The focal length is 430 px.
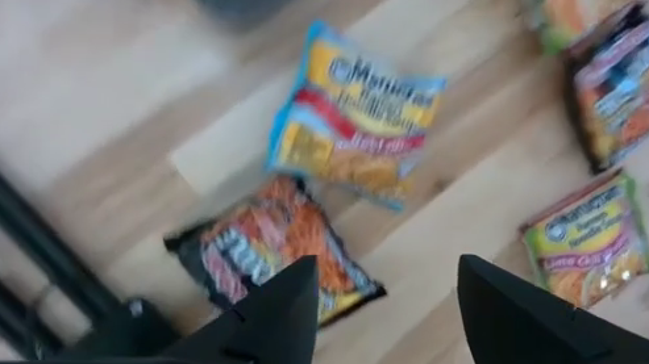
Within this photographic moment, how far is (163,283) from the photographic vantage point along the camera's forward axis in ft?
1.173

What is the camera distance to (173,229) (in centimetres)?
35.8

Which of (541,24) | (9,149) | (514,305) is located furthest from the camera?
(541,24)

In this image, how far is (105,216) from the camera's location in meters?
0.348

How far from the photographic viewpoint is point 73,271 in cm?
33.4

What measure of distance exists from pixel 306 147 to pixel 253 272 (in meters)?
0.107

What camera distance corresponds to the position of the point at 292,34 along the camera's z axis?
0.370 metres

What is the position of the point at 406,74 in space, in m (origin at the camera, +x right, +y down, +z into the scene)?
(0.075, -0.098, 0.390)

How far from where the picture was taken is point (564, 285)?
395 mm

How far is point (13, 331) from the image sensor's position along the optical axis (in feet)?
1.068

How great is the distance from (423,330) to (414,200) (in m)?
0.128

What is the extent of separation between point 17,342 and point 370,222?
0.293m

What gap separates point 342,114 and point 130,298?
0.746ft

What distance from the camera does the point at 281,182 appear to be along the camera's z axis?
35.2cm

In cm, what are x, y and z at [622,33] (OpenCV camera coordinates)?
(27.5, -13.8, 38.1)

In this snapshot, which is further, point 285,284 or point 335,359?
point 335,359

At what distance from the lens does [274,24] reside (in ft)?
1.202

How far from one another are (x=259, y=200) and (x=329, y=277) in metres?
0.084

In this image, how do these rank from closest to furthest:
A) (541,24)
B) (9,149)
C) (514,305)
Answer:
(514,305)
(9,149)
(541,24)

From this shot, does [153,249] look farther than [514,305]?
Yes

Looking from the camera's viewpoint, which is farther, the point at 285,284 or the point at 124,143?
the point at 124,143

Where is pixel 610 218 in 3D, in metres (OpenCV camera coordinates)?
(0.281, 0.036, 0.399)

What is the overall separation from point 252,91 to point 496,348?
319mm
